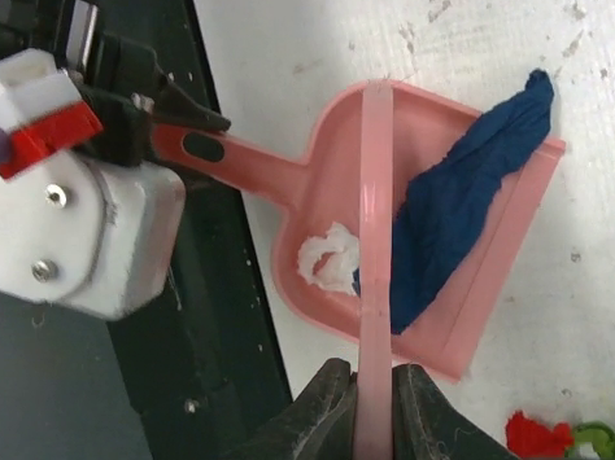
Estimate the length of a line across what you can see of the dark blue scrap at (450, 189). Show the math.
Physical size ~ 4.2 cm
Edges: (424, 171), (487, 215)
Size in the image = sqrt((487 - 424)**2 + (215 - 171)**2) = 77 px
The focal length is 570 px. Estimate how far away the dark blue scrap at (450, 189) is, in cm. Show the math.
Distance from the camera = focal length * physical size / size in the image = 570 * 4.2 / 77 = 31.1 cm
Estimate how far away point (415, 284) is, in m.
0.316
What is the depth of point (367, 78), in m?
0.321
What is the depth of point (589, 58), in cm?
28.4
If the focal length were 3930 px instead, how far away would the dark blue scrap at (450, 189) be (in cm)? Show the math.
Distance from the camera = focal length * physical size / size in the image = 3930 * 4.2 / 77 = 214.4 cm
